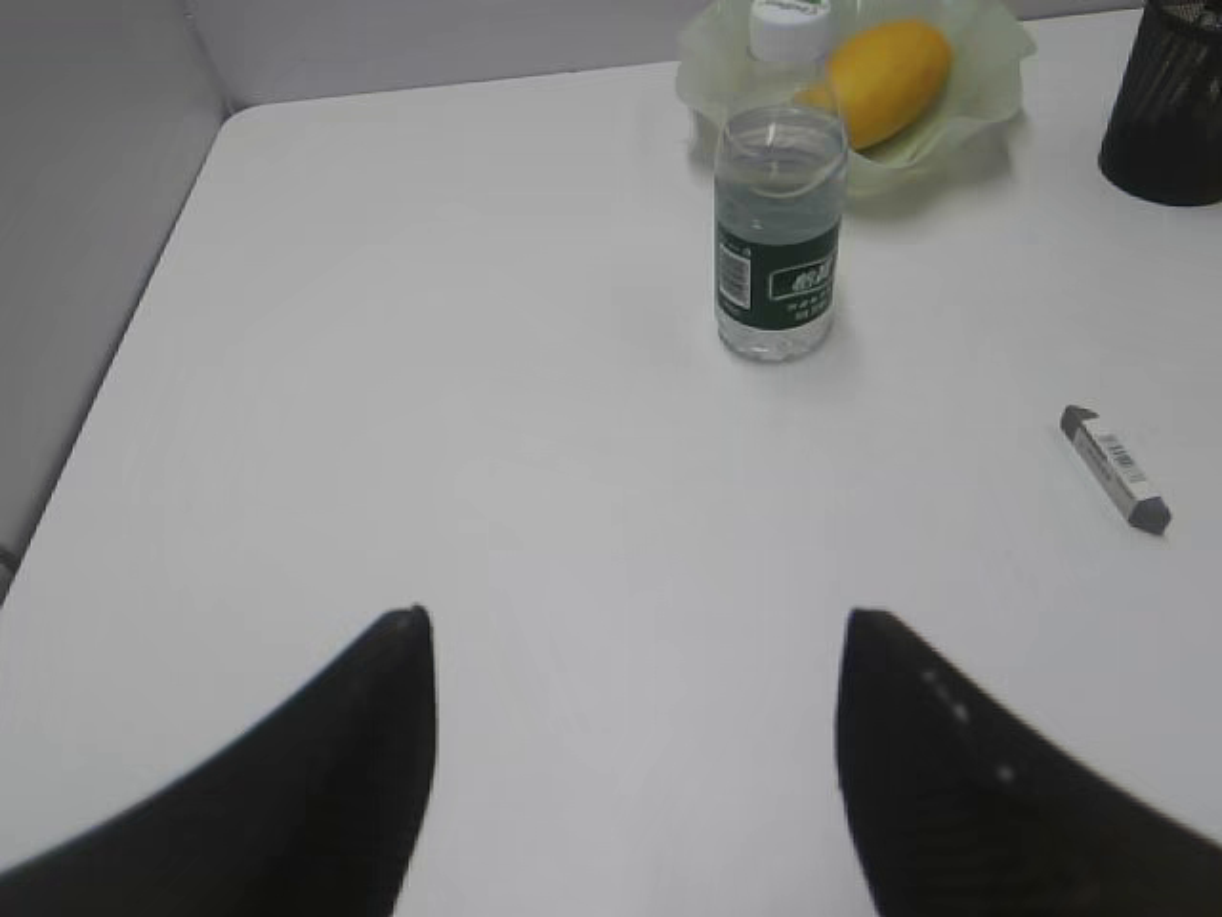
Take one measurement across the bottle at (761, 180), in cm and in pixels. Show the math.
True size: about 5.6 cm
Edges: (715, 180), (844, 180)
Size in the image = 844 - 715 = 129 px
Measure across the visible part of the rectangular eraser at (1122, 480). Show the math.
True size: about 6.5 cm
Edges: (1069, 405), (1160, 532)
Size in the image = sqrt((1160 - 1069)^2 + (532 - 405)^2) = 156 px
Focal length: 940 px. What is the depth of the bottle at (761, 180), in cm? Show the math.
Depth = focal length * true size / size in the image = 940 * 5.6 / 129 = 40.8 cm
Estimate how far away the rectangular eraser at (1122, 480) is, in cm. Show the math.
Depth = focal length * true size / size in the image = 940 * 6.5 / 156 = 39.2 cm
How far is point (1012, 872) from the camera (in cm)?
7.0
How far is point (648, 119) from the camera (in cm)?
63.7
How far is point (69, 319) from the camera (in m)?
0.493
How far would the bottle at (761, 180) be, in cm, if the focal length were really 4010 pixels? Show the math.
Depth = focal length * true size / size in the image = 4010 * 5.6 / 129 = 174.1 cm
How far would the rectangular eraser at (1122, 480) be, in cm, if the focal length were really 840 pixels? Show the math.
Depth = focal length * true size / size in the image = 840 * 6.5 / 156 = 35.0 cm
